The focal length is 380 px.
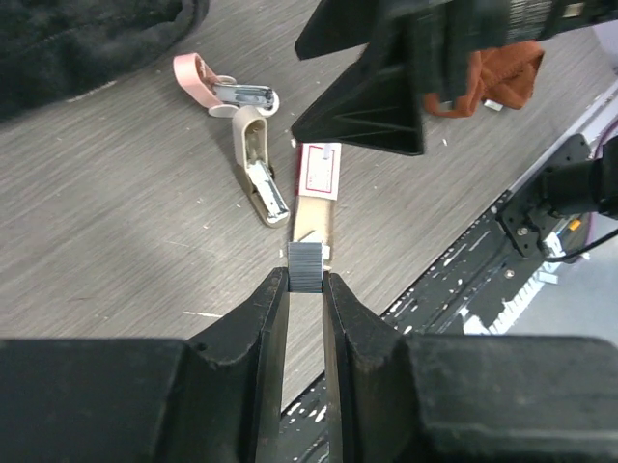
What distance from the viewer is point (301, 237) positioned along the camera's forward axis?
35.4cm

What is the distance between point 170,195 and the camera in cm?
31.6

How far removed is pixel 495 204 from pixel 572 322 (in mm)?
199

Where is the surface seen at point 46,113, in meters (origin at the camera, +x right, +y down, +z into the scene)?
(-0.199, -0.091, 0.285)

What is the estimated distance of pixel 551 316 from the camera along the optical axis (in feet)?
1.583

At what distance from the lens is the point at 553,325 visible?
483mm

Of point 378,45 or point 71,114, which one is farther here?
point 71,114

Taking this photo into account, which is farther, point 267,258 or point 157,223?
point 267,258

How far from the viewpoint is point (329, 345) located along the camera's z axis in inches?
4.37

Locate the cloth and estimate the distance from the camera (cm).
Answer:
(497,72), 41.4 cm

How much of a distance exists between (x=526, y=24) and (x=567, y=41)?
48.9 centimetres

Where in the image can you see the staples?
[305,268]

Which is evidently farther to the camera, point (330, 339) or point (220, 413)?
point (330, 339)

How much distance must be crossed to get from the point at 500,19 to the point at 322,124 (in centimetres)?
9.8

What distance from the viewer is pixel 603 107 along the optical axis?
552 mm

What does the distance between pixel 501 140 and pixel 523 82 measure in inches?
2.71

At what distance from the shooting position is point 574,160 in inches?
19.95

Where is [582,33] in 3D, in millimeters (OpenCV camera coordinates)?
(398, -291, 546)

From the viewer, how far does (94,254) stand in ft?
0.957
